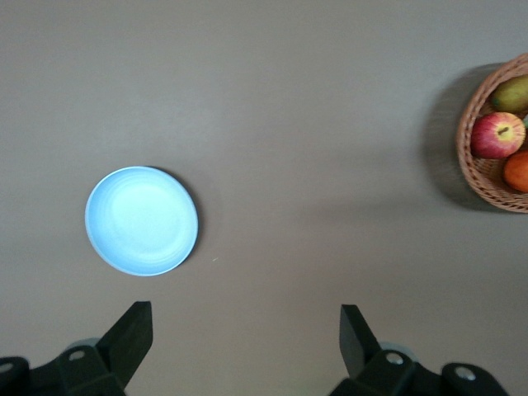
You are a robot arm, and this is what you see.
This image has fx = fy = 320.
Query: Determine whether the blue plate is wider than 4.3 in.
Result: yes
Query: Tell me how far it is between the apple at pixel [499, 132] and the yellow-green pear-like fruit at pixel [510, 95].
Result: 2.3 in
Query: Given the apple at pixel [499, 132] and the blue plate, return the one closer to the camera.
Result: the apple
